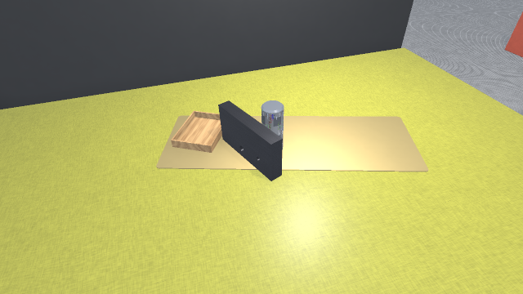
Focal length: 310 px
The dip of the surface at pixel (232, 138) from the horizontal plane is 90°.
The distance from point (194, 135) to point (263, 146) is 0.263 m.
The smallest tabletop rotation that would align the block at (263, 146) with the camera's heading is 37°.
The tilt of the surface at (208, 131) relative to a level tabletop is 0°.
